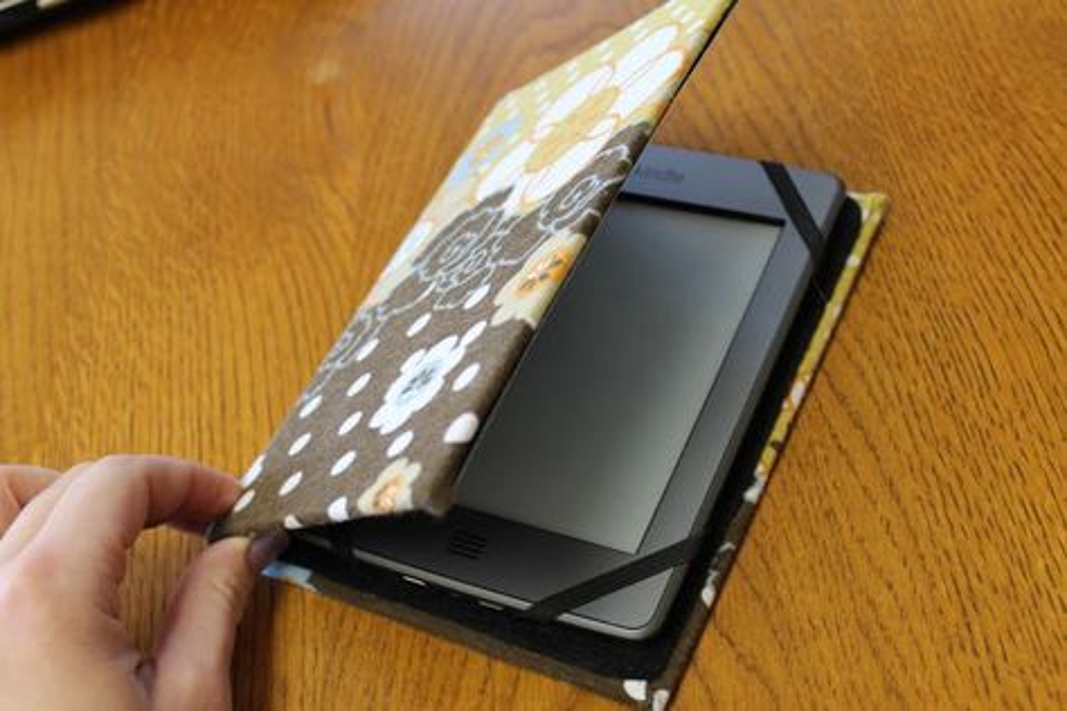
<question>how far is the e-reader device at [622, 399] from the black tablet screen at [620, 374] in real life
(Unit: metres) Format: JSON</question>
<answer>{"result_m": 0.010}</answer>
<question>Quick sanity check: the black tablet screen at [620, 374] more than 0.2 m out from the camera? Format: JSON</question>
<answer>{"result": true}</answer>
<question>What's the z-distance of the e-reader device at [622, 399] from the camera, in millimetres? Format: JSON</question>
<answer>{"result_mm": 487}</answer>
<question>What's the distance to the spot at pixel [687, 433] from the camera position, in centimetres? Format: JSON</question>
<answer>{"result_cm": 47.4}</answer>
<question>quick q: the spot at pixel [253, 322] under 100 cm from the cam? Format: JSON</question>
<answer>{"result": true}</answer>
